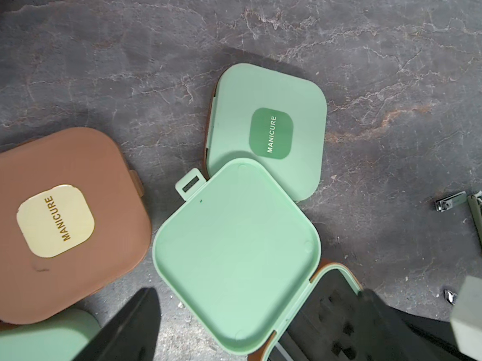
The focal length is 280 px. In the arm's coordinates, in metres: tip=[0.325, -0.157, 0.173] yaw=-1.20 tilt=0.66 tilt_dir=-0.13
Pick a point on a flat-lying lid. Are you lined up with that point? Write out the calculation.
Flat-lying lid: at (237, 252)
Going straight down, the gripper lands at: (195, 236)
Error right in the image ≈ 0.031 m
Error up in the image ≈ -0.013 m
Image right, in the arm's axes = (cos(yaw), sin(yaw)) = (cos(-1.20), sin(-1.20)) = (0.362, -0.932)
Image up, in the arm's axes = (-sin(yaw), cos(yaw)) = (0.932, 0.362)
Move = error right * image right + error up * image up = 0.031 * (0.362, -0.932) + (-0.013) * (0.932, 0.362) = (-0.001, -0.034) m
Target = tip + move = (0.325, -0.157) + (-0.001, -0.034) = (0.324, -0.191) m
Length of the move = sqrt((-0.001)^2 + (-0.034)^2) = 0.034 m
Lined up (within 0.02 m)? 0.034 >= 0.02, so no
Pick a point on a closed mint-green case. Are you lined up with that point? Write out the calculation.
Closed mint-green case: at (267, 129)
Going straight down, the gripper lands at: (195, 236)
Error right in the image ≈ 0.061 m
Error up in the image ≈ 0.079 m
Image right, in the arm's axes = (cos(yaw), sin(yaw)) = (cos(-1.20), sin(-1.20)) = (0.362, -0.932)
Image up, in the arm's axes = (-sin(yaw), cos(yaw)) = (0.932, 0.362)
Move = error right * image right + error up * image up = 0.061 * (0.362, -0.932) + 0.079 * (0.932, 0.362) = (0.096, -0.028) m
Target = tip + move = (0.325, -0.157) + (0.096, -0.028) = (0.421, -0.185) m
Length of the move = sqrt(0.096^2 + (-0.028)^2) = 0.100 m
Lined up (within 0.02 m)? 0.100 >= 0.02, so no
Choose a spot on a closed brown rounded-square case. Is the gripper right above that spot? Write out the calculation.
Closed brown rounded-square case: at (45, 226)
Going straight down, the gripper lands at: (195, 236)
Error right in the image ≈ -0.098 m
Error up in the image ≈ 0.010 m
Image right, in the arm's axes = (cos(yaw), sin(yaw)) = (cos(-1.20), sin(-1.20)) = (0.362, -0.932)
Image up, in the arm's axes = (-sin(yaw), cos(yaw)) = (0.932, 0.362)
Move = error right * image right + error up * image up = -0.098 * (0.362, -0.932) + 0.010 * (0.932, 0.362) = (-0.026, 0.095) m
Target = tip + move = (0.325, -0.157) + (-0.026, 0.095) = (0.299, -0.062) m
Length of the move = sqrt((-0.026)^2 + 0.095^2) = 0.098 m
Lined up (within 0.02 m)? 0.098 >= 0.02, so no
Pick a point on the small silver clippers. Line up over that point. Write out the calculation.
Small silver clippers: at (450, 202)
Going straight down, the gripper lands at: (195, 236)
Error right in the image ≈ 0.307 m
Error up in the image ≈ 0.012 m
Image right, in the arm's axes = (cos(yaw), sin(yaw)) = (cos(-1.20), sin(-1.20)) = (0.362, -0.932)
Image up, in the arm's axes = (-sin(yaw), cos(yaw)) = (0.932, 0.362)
Move = error right * image right + error up * image up = 0.307 * (0.362, -0.932) + 0.012 * (0.932, 0.362) = (0.122, -0.282) m
Target = tip + move = (0.325, -0.157) + (0.122, -0.282) = (0.447, -0.439) m
Length of the move = sqrt(0.122^2 + (-0.282)^2) = 0.307 m
Lined up already (within 0.02 m)? 0.307 >= 0.02, so no
